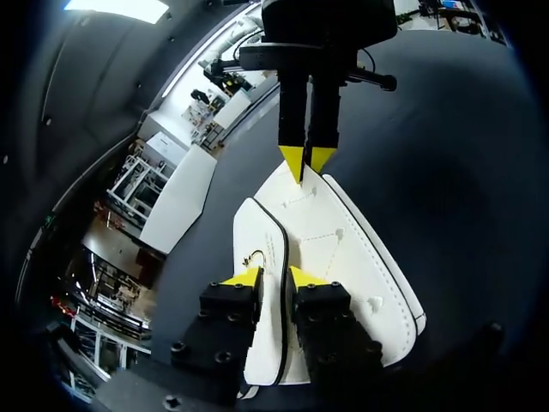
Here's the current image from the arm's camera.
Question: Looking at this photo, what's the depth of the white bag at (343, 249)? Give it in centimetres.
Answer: 10.4 centimetres from the camera.

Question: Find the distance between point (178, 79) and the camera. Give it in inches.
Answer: Roughly 160.8 inches.

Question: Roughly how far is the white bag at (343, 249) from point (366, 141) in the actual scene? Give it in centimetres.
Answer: roughly 17.3 centimetres

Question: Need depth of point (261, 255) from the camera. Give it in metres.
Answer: Somewhere near 0.158 metres.

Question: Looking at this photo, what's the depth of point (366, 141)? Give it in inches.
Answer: Approximately 8.2 inches.

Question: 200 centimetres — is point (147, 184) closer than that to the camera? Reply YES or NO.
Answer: NO

